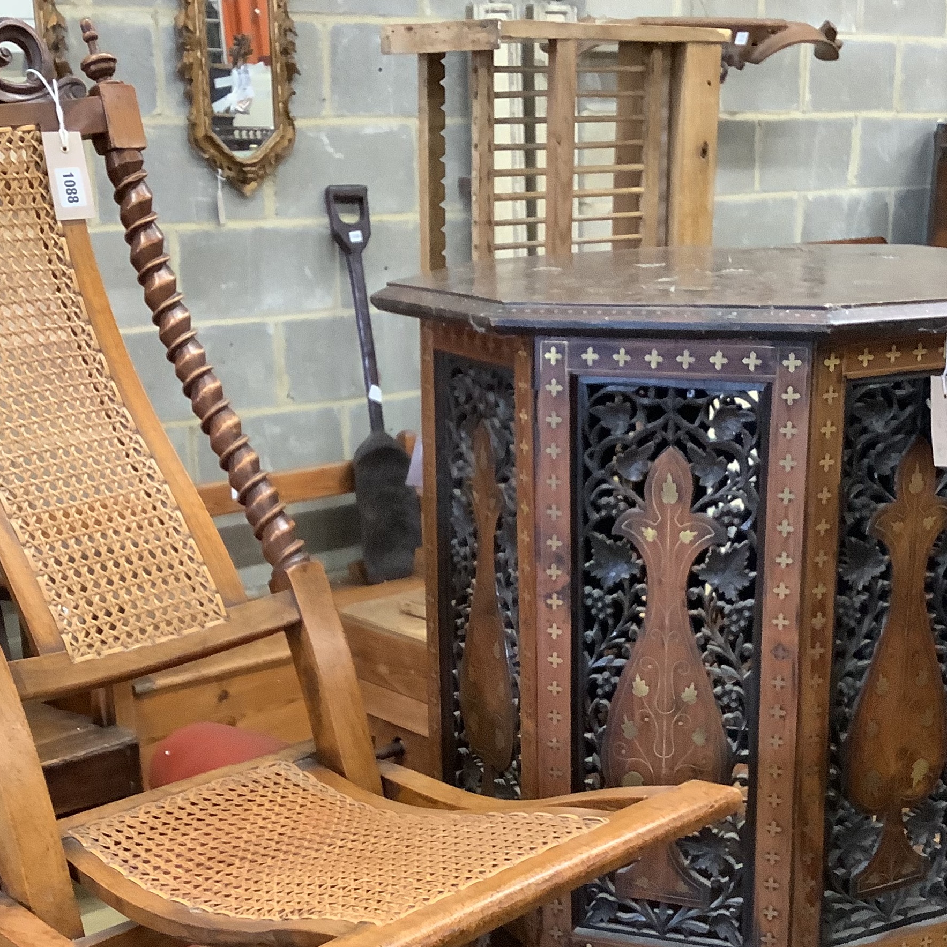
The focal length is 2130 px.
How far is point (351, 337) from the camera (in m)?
4.568
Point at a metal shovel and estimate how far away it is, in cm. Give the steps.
Pixel: (377, 449)
Endpoints: (345, 186), (394, 578)
Span in pixels = √((394 - 345)² + (578 - 186)²) = 395 px
Physical span ≈ 83.7 cm
Distance = focal length × physical span / span in pixels = 2130 × 83.7 / 395 = 451.3 cm
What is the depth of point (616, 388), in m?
2.507
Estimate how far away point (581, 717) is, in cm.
260.6
